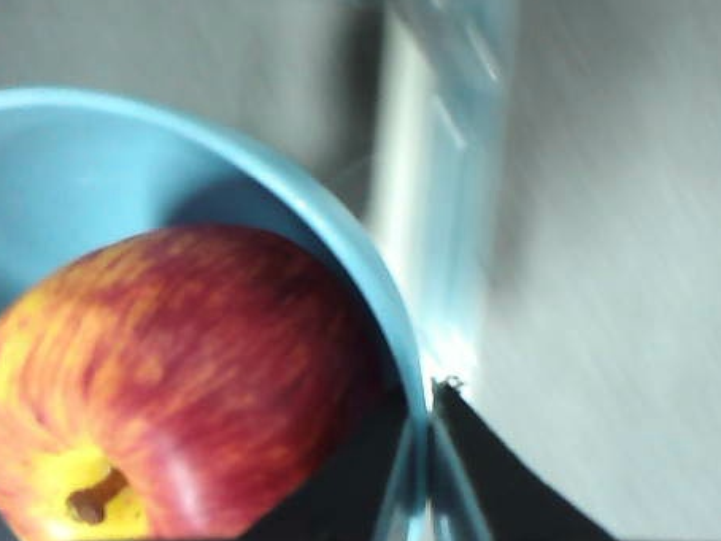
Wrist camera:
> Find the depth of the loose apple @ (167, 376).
~11.8cm
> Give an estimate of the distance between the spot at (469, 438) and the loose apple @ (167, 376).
~4.9cm
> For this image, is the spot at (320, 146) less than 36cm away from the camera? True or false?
true
